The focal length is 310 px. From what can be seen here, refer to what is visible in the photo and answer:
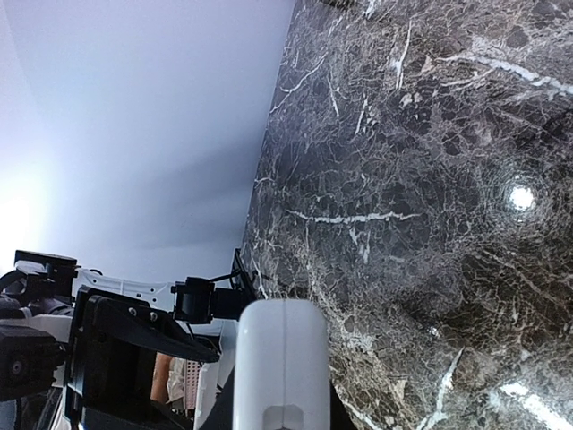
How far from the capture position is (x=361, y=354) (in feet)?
0.77

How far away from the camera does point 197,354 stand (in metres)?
0.16

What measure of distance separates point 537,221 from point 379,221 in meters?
0.14

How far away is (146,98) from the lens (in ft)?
2.11

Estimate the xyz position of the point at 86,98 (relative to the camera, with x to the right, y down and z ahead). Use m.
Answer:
(-0.461, -0.280, 0.604)

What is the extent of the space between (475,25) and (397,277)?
7.61 inches

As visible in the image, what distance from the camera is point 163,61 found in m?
0.63

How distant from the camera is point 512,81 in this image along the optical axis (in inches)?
5.12

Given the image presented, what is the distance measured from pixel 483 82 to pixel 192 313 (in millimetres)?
535

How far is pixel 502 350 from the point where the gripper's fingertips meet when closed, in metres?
0.12

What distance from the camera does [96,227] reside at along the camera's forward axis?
0.68 meters

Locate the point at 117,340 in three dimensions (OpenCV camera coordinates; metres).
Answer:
(-0.106, 0.083, 0.173)

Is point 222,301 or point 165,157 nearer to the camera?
point 222,301

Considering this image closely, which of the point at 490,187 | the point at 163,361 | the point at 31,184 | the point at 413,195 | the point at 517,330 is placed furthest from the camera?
the point at 163,361

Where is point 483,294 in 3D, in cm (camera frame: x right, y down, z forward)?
(11.4, 4.3, 13.9)

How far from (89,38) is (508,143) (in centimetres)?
83.3

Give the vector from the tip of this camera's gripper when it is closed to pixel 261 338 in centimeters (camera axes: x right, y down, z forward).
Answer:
(-0.3, -3.1, -4.4)

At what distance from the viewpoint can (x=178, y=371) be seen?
90.5 centimetres

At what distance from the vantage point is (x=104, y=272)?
706 mm

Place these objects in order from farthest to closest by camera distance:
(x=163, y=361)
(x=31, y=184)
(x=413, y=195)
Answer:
(x=163, y=361)
(x=31, y=184)
(x=413, y=195)

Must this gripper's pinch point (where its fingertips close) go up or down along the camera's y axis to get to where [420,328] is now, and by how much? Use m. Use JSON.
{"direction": "down", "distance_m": 0.023}

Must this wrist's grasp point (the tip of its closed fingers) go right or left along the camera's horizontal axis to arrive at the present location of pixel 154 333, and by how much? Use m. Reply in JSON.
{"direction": "left", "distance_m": 0.071}

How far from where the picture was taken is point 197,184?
720 mm

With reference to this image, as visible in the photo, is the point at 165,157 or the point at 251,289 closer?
the point at 251,289

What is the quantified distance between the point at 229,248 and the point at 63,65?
64.3cm

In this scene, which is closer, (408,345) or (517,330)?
(517,330)

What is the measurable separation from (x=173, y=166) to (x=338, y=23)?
0.49 m
